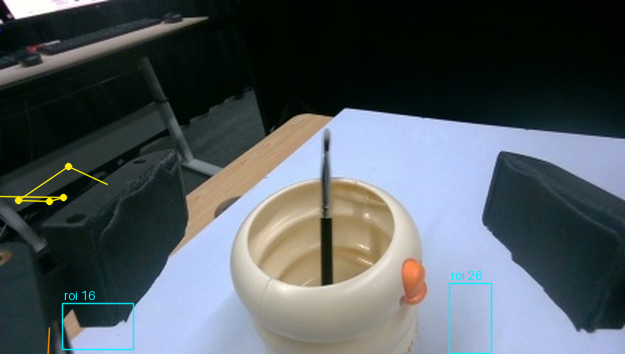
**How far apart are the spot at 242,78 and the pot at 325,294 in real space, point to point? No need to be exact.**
262 centimetres

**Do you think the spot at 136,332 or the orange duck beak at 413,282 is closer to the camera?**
the orange duck beak at 413,282

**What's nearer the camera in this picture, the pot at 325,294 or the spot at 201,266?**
the pot at 325,294

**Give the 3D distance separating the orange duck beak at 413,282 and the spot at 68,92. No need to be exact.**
170 centimetres

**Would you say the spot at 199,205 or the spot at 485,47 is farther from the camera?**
the spot at 485,47

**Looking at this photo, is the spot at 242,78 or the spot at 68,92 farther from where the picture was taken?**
the spot at 242,78

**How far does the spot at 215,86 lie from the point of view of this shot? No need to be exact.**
238 centimetres

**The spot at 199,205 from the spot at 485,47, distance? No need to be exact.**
88 centimetres

